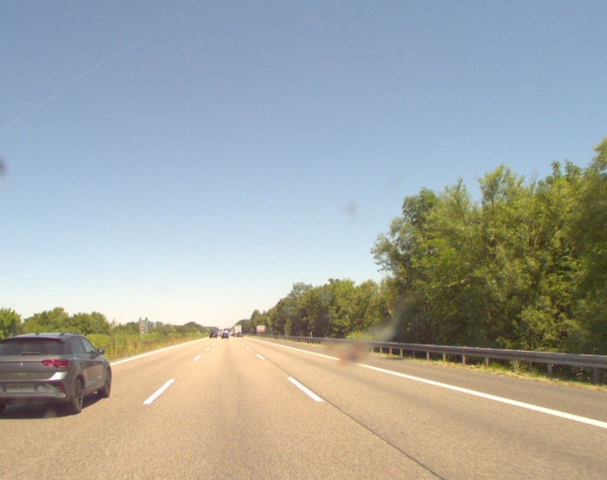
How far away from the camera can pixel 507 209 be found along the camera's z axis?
27322 mm

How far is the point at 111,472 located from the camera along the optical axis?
17.8ft

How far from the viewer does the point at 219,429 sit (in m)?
8.13

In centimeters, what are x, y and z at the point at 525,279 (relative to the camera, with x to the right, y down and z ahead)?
(902, 182, 2466)

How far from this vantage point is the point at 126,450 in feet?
21.4

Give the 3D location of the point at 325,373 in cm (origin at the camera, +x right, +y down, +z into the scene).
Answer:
(69, 477, 1960)

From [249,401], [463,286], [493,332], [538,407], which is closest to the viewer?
[538,407]

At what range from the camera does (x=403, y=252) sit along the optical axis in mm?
38631

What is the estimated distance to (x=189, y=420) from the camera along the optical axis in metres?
9.00

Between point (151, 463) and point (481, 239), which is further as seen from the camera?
point (481, 239)

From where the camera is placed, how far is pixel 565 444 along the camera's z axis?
7389 mm

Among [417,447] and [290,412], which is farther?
[290,412]

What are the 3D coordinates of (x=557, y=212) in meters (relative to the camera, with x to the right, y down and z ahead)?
(10.17, -0.91, 24.95)

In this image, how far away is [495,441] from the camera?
7.46m

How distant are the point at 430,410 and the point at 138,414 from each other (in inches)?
217

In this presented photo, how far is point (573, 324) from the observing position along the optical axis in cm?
2227

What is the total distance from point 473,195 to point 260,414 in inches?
731

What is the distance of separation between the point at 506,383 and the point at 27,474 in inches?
525

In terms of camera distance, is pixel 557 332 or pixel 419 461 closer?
pixel 419 461

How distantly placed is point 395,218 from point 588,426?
1137 inches

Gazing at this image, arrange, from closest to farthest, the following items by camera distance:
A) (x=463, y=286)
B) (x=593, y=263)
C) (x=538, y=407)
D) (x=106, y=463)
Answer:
1. (x=106, y=463)
2. (x=538, y=407)
3. (x=593, y=263)
4. (x=463, y=286)

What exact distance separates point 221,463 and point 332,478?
1.33m

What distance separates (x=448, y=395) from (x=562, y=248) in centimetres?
1481
